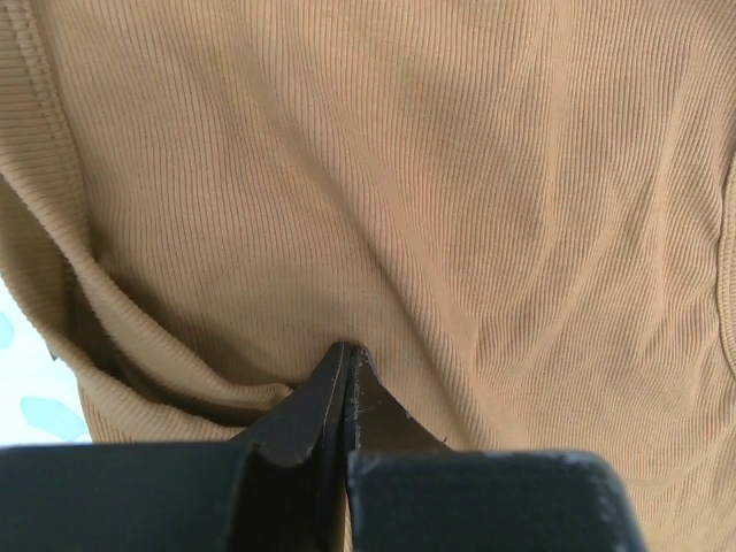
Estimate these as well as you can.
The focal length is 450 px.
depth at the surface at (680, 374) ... 17 cm
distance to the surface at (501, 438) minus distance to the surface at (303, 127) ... 4 cm
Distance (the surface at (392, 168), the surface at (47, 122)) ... 9 cm
